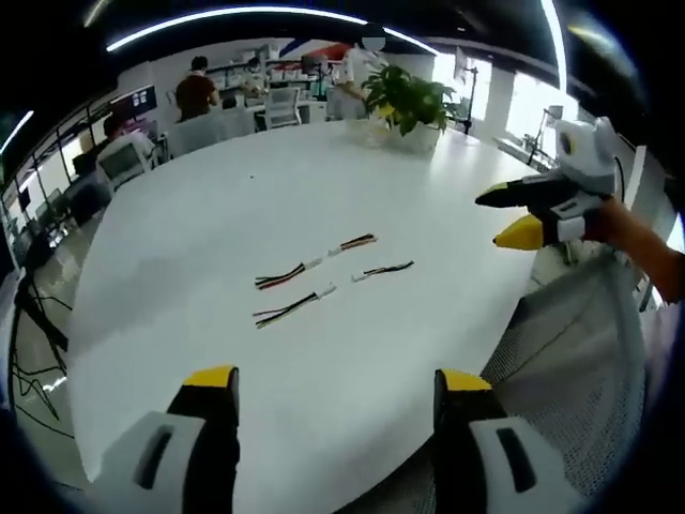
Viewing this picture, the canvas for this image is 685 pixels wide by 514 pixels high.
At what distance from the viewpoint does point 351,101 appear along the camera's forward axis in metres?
1.28

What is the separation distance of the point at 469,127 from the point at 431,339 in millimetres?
2234

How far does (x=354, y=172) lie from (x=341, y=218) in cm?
21.8

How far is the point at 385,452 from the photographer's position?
14.3cm

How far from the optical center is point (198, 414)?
2.24 inches

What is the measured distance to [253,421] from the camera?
0.512 ft

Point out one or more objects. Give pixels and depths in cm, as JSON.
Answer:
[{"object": "white table", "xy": [194, 267], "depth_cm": 28.3}, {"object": "potted plant", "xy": [406, 102], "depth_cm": 56.7}]

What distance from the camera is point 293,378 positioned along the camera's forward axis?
0.19 m

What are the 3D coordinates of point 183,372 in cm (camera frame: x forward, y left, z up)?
(17.7, 16.6, -11.2)

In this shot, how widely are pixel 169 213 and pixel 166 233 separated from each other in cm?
9.0

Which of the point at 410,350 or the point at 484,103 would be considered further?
the point at 484,103

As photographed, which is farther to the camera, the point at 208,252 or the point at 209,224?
the point at 209,224

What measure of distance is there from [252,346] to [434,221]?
363 millimetres

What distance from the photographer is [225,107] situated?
376.6 centimetres

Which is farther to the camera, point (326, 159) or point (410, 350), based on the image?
point (326, 159)

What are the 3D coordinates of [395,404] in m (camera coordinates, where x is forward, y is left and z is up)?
(0.176, -0.051, -0.127)

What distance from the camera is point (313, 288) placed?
0.884 ft

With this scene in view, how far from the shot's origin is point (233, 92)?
362.8cm
